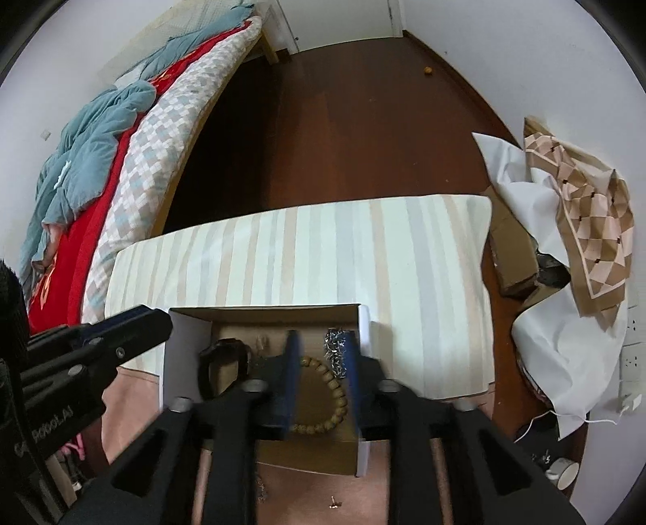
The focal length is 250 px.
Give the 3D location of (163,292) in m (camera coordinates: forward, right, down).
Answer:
(0.296, -0.219, 0.025)

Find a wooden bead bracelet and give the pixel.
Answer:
[323, 398]

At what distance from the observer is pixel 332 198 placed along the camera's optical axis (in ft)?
2.700

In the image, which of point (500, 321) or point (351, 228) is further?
point (500, 321)

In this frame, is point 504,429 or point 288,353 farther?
point 504,429

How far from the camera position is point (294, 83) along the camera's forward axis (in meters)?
1.190

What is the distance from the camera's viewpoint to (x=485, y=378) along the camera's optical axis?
0.585ft

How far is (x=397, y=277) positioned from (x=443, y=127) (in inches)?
38.04

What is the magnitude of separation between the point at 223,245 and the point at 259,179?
0.747m

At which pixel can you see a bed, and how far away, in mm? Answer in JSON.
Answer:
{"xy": [133, 161], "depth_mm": 439}

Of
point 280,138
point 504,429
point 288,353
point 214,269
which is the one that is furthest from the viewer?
point 280,138

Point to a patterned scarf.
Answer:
(586, 210)

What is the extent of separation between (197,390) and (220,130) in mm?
1421

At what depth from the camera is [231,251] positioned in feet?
0.945

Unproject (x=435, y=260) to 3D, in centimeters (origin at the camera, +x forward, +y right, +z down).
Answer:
(22.5, 11.2, -1.4)

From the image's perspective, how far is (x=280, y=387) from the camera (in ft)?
0.275

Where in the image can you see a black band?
[222,363]

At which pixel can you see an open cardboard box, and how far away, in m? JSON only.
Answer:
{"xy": [181, 363], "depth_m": 0.203}

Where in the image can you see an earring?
[333,504]

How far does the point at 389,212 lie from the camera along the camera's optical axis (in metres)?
0.254

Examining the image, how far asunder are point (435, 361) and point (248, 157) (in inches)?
43.52

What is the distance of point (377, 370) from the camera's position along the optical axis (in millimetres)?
93

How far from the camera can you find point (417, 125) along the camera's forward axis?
854mm
